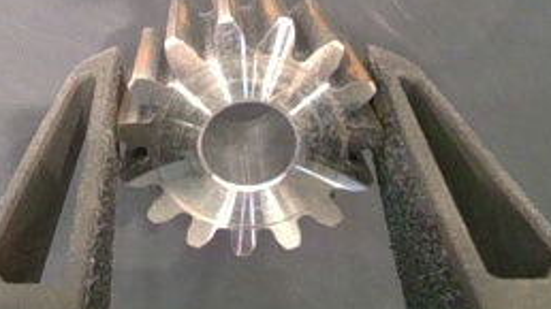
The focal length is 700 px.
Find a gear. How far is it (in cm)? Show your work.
Pixel: (248, 126)
Edges: (125, 101), (377, 134)
Size in pixels = sqrt((377 - 125)^2 + (134 - 101)^2) = 254 px
True size: about 3.9 cm
Distance from the camera = focal length * true size / size in pixels = 700 * 3.9 / 254 = 10.7 cm
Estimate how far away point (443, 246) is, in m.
0.08
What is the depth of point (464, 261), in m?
0.08
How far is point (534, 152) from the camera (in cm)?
16.6
